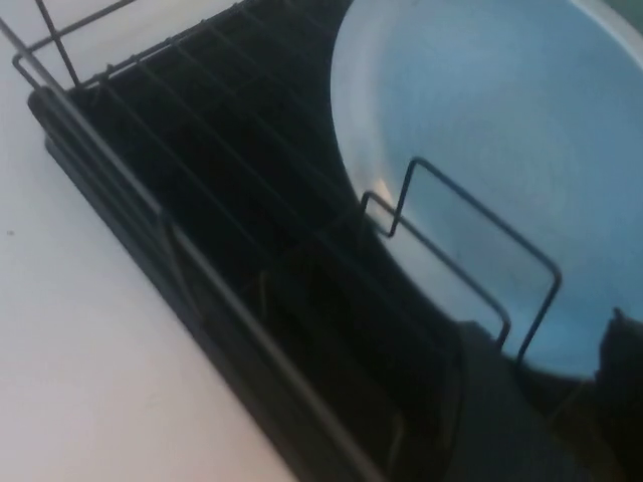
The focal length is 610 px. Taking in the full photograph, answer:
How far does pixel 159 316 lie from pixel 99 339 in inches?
1.30

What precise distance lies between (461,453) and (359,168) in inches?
9.96

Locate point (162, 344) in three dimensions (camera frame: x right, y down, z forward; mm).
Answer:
(-82, 53, 329)

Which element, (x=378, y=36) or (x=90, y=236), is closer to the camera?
(x=378, y=36)

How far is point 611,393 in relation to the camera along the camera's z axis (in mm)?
113

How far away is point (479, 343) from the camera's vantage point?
0.102 metres

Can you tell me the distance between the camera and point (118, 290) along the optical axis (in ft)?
1.137

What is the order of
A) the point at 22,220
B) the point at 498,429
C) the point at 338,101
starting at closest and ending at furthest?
the point at 498,429, the point at 338,101, the point at 22,220

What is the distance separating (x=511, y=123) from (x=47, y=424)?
0.858ft

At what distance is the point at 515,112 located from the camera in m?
0.242

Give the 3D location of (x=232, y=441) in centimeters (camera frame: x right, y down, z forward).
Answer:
(-4.0, 9.6, 30.2)

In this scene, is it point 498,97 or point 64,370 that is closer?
point 498,97

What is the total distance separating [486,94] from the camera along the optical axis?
248mm

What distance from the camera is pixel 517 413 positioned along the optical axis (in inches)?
3.15

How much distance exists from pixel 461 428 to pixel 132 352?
27.7 cm

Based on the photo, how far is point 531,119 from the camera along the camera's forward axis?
0.780 ft

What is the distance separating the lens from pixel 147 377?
0.320m

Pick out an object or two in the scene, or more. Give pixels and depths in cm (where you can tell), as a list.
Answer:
- plate (481, 131): 25.8 cm
- holder (291, 236)
